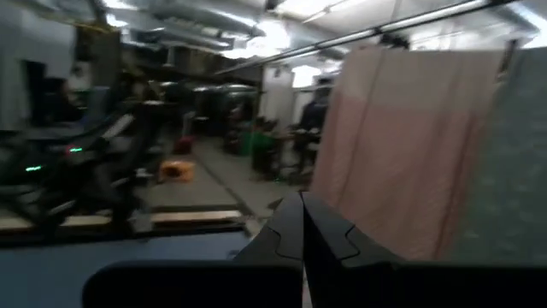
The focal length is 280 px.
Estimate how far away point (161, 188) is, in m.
3.62
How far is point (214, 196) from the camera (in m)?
3.64
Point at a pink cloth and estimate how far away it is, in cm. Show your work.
Pixel: (410, 145)
Edges: (328, 115), (472, 159)
Apparent span = √((472 − 328)² + (159 − 115)²) = 151 px
Physical span ≈ 86.2 cm
Depth = focal length × physical span / apparent span = 280 × 86.2 / 151 = 159.8 cm
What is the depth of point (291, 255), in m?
0.06
